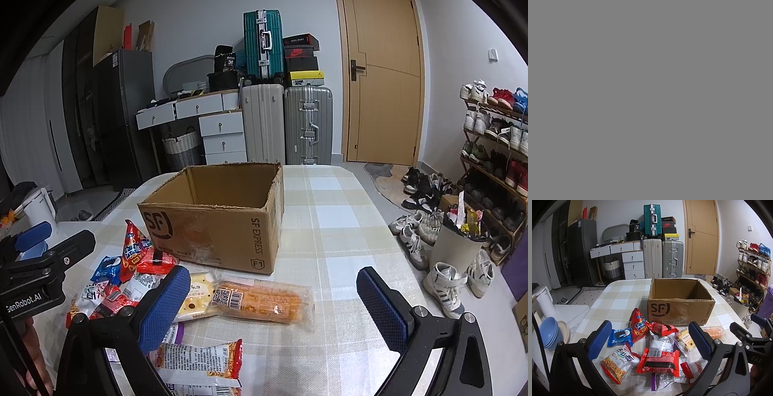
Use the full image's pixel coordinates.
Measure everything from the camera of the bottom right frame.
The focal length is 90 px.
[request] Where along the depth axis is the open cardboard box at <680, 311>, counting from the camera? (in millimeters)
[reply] 290 millimeters
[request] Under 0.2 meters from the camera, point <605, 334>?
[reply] yes
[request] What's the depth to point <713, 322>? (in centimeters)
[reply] 30.9 centimeters
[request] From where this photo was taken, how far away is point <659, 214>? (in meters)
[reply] 1.177 meters
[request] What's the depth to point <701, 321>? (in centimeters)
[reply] 29.6 centimeters
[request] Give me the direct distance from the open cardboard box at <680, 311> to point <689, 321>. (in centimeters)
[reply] 5.9 centimeters
